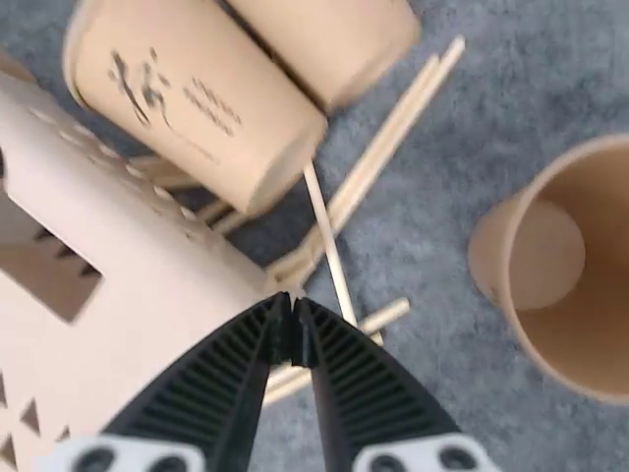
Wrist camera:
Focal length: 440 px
**depth from camera for the spot at pixel (x=515, y=307)**
Estimated at 21.2 centimetres.

**Which is farther out, the spot at pixel (x=598, y=183) or the spot at pixel (x=546, y=74)?**
The spot at pixel (x=546, y=74) is the farther one.

**Is distance camera to the spot at pixel (x=143, y=91) smaller than 40 centimetres? Yes or no?**
yes

